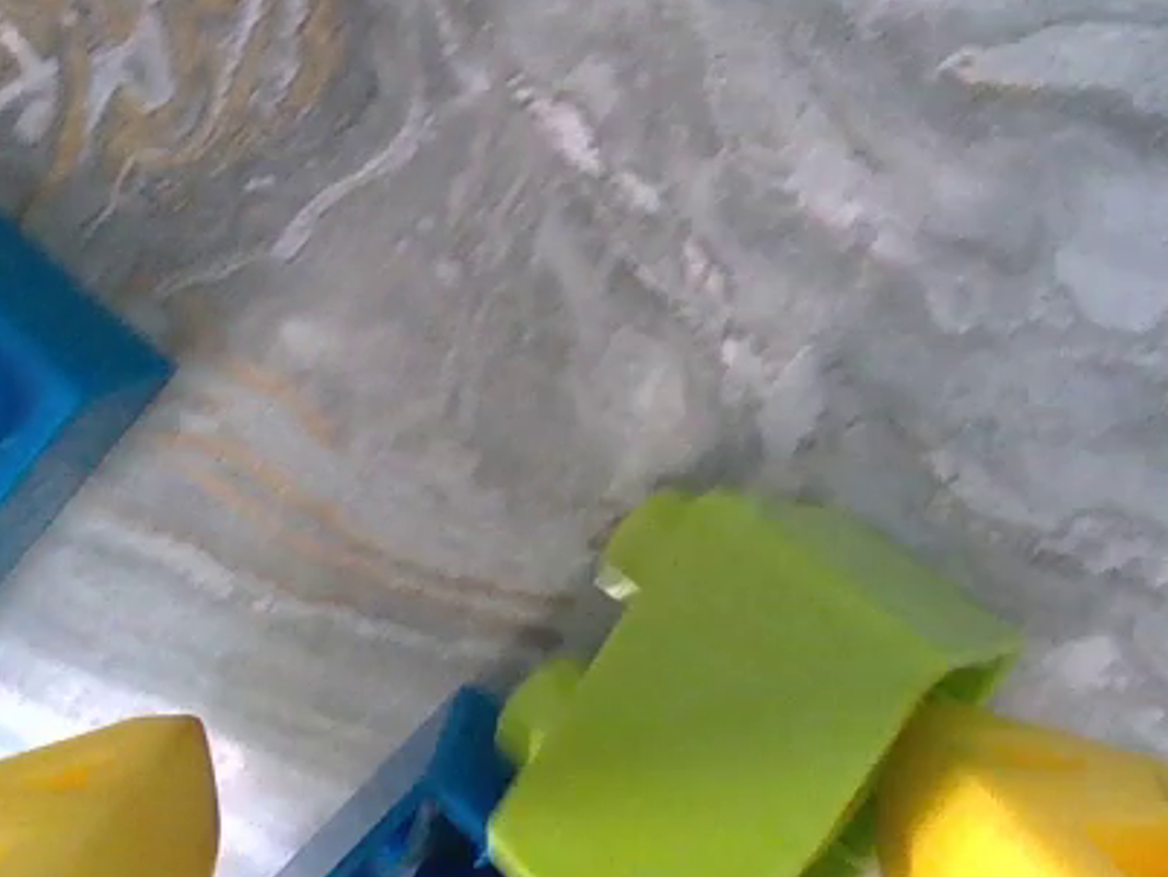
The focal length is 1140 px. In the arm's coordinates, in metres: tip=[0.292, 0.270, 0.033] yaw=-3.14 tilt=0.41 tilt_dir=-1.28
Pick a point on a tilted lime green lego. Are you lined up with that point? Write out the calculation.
Tilted lime green lego: at (748, 727)
Spot straight below the gripper: (545, 764)
Error right in the image: about 0.015 m
Error up in the image: about 0.009 m
Image right, in the arm's axes = (cos(yaw), sin(yaw)) = (cos(-3.14), sin(-3.14)) = (-1.000, -0.002)
Image up, in the arm's axes = (-sin(yaw), cos(yaw)) = (0.002, -1.000)
Move = error right * image right + error up * image up = 0.015 * (-1.000, -0.002) + 0.009 * (0.002, -1.000) = (-0.015, -0.009) m
Target = tip + move = (0.292, 0.270) + (-0.015, -0.009) = (0.277, 0.261) m
Length of the move = sqrt((-0.015)^2 + (-0.009)^2) = 0.017 m
Lined up (within 0.02 m)? 0.017 < 0.02, so yes
